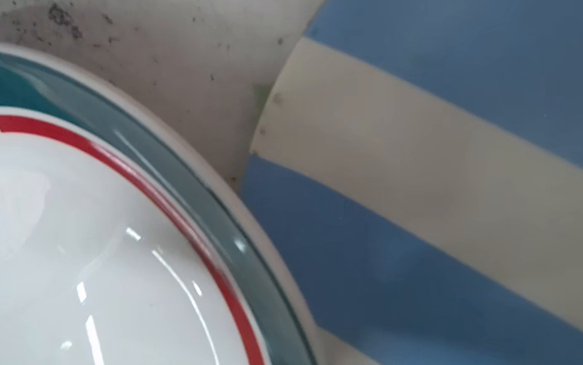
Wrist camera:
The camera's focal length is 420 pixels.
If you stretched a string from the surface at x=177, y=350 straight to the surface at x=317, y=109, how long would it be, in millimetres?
79mm
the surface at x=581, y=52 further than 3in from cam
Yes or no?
yes
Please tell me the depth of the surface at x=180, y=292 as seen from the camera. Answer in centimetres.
12.1cm
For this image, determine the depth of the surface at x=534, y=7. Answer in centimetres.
9.6cm
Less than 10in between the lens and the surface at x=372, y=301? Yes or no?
yes
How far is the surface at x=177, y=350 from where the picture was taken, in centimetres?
12.8cm
